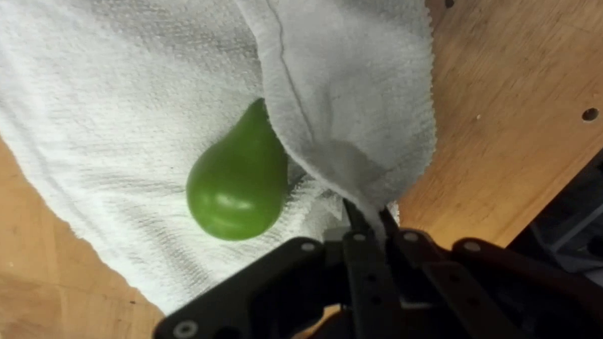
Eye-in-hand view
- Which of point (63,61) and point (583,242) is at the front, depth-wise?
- Point (63,61)
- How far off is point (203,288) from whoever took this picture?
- 0.336 metres
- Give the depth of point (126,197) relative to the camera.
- 0.289 metres
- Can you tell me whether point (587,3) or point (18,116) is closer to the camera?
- Point (587,3)
